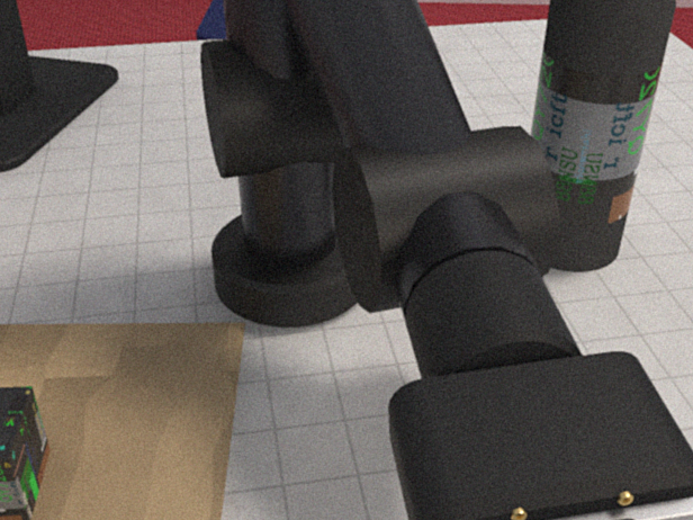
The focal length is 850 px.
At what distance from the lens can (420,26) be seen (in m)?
0.407

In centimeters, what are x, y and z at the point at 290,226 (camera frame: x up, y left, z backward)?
(2.1, 3.5, -53.1)

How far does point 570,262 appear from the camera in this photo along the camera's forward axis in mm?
602

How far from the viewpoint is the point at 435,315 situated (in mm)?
332

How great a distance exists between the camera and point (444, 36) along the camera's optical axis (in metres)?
0.973

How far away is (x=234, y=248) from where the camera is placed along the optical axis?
56.7cm

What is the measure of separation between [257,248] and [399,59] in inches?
7.68

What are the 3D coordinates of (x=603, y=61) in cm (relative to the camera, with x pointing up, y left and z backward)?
(12.1, -15.6, -51.4)

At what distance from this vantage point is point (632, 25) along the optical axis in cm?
49.9

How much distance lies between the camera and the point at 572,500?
0.264 meters

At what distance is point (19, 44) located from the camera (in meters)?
0.784

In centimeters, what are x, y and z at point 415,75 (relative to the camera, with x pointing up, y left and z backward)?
(8.6, -3.2, -39.6)

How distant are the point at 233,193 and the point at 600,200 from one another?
0.290 meters

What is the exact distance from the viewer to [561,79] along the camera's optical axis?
21.06 inches
